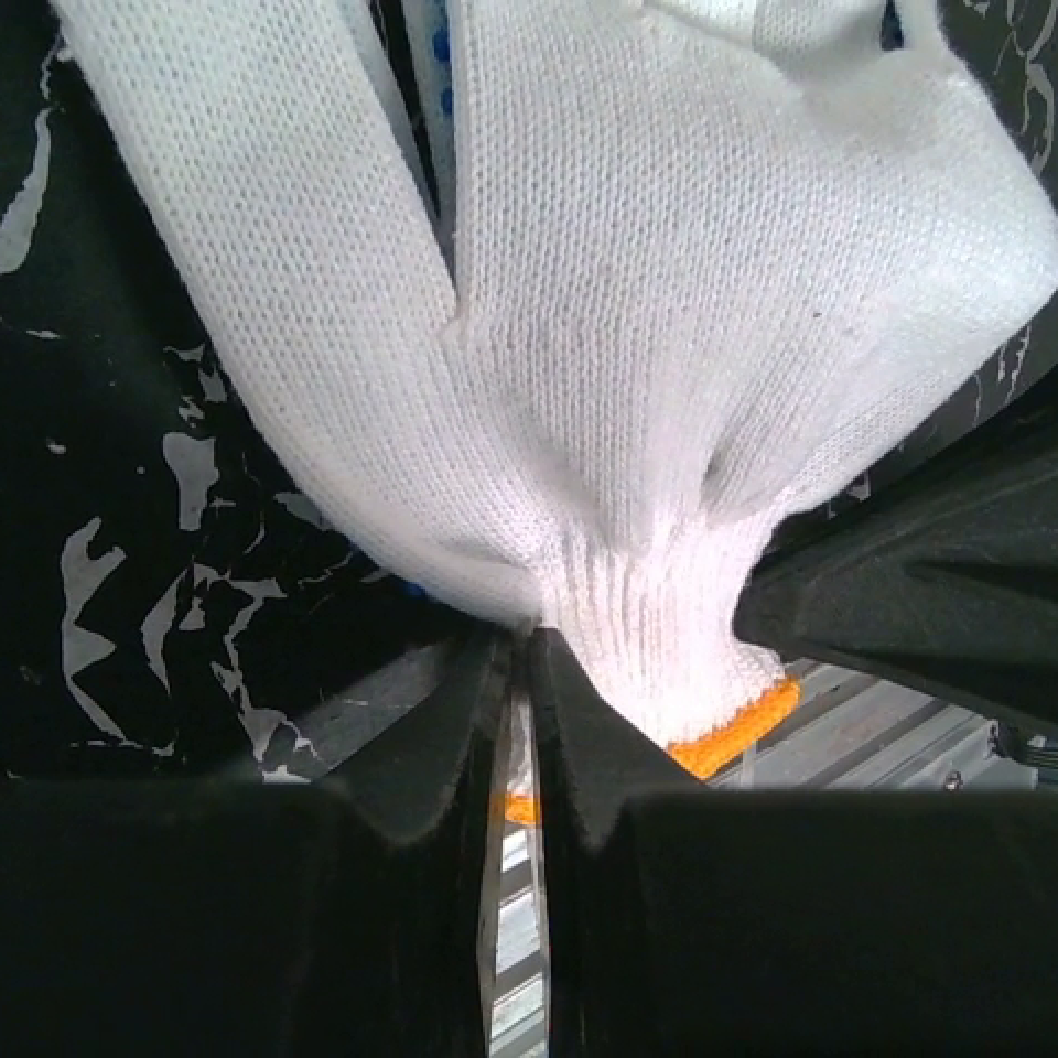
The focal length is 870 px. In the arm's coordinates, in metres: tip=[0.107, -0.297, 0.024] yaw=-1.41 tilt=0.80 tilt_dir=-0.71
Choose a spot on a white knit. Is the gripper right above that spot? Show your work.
White knit: at (752, 232)
Going straight down, the gripper lands at: (463, 609)
Offset right in the picture ≈ 0.022 m
Offset up in the picture ≈ 0.068 m
Picture right, in the arm's axes = (cos(yaw), sin(yaw)) = (cos(-1.41), sin(-1.41)) = (0.160, -0.987)
Picture up, in the arm's axes = (-sin(yaw), cos(yaw)) = (0.987, 0.160)
Move = offset right × picture right + offset up × picture up = 0.022 × (0.160, -0.987) + 0.068 × (0.987, 0.160) = (0.071, -0.011) m
Goal = tip + move = (0.107, -0.297) + (0.071, -0.011) = (0.178, -0.308) m
Length of the move = √(0.071² + (-0.011)²) = 0.072 m
Lined up (within 0.02 m)? 0.072 ≥ 0.02, so no
